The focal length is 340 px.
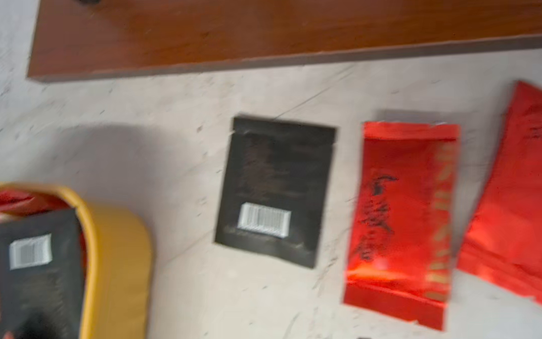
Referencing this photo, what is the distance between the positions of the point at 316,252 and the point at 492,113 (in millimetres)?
131

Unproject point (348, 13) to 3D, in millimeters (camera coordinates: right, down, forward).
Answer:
(51, -94, 219)

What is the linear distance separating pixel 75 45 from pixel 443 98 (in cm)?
31.6

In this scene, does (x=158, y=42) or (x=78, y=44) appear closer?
(x=158, y=42)

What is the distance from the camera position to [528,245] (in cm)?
17.0

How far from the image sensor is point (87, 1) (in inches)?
12.45

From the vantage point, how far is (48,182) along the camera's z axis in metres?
0.332

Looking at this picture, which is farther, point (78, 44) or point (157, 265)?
point (78, 44)

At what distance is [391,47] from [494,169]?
8.8cm

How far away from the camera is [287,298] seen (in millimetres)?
225

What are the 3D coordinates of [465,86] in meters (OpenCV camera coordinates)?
(0.118, -0.047, 0.200)

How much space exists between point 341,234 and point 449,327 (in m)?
0.076

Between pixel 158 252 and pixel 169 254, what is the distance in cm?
1.0

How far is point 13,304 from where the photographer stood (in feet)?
0.771

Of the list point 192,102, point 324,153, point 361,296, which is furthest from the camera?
point 192,102

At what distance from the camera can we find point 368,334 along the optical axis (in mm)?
203

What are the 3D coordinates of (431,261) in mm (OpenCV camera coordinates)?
(85, 45, 177)

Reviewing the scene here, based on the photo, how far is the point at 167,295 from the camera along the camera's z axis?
262 mm

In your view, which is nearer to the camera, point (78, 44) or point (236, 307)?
point (236, 307)

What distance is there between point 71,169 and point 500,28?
1.144 ft

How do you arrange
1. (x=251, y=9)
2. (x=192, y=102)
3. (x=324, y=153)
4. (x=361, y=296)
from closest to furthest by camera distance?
(x=361, y=296) < (x=324, y=153) < (x=251, y=9) < (x=192, y=102)

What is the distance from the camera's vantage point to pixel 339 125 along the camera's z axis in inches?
8.96

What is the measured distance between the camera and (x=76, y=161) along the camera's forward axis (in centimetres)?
32.2
